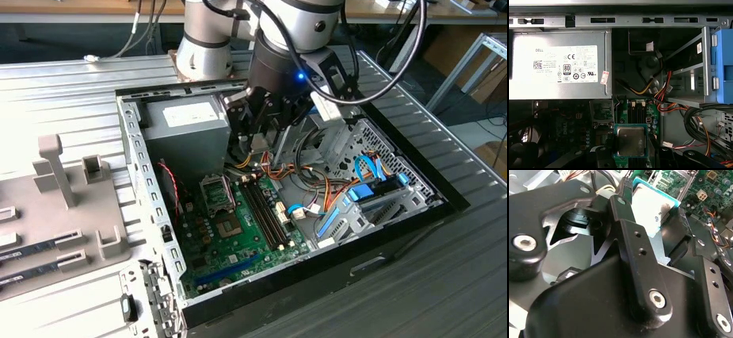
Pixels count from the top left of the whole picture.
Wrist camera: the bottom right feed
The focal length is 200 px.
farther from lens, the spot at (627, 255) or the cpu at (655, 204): the cpu at (655, 204)
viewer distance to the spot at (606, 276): 7 centimetres
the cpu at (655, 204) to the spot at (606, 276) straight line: 9 centimetres
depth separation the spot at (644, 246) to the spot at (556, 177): 19 centimetres
